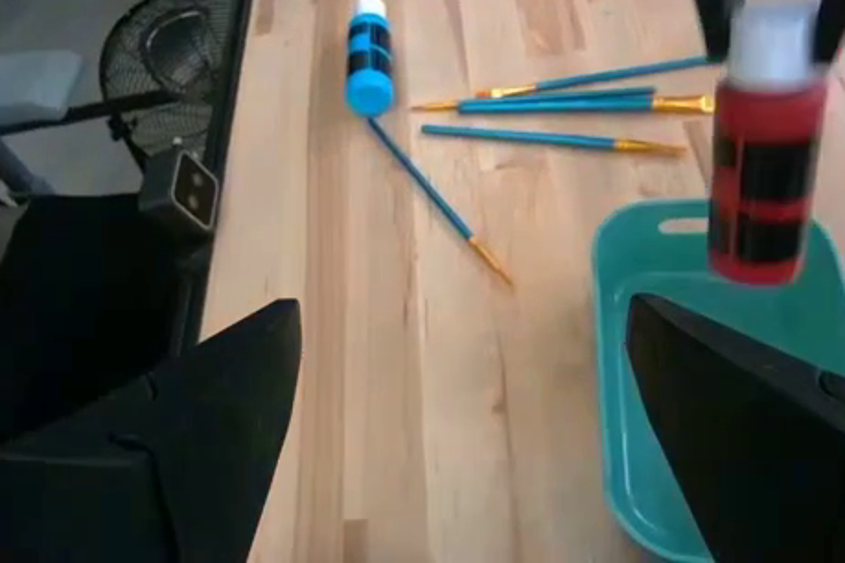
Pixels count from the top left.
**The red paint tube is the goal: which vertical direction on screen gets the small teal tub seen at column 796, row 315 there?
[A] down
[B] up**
B

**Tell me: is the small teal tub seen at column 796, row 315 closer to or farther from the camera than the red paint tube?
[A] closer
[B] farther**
B

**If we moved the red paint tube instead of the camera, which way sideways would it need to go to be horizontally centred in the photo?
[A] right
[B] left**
B

